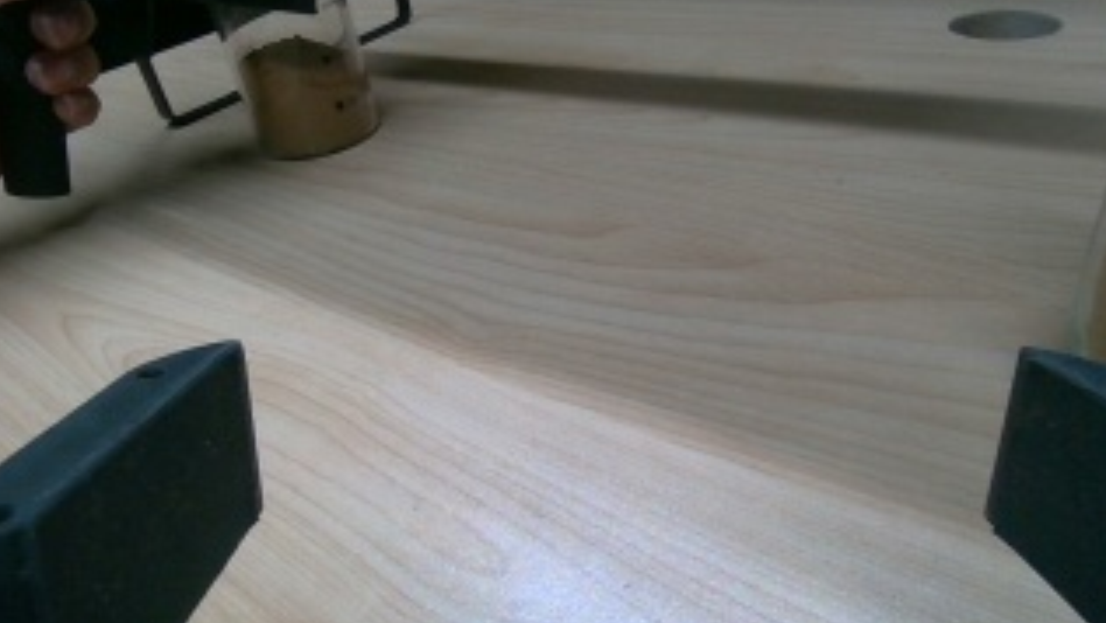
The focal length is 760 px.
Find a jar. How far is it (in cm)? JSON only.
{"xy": [292, 47], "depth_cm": 40.3}
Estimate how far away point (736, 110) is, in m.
0.43
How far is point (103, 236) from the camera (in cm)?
39.0
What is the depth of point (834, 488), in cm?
20.3
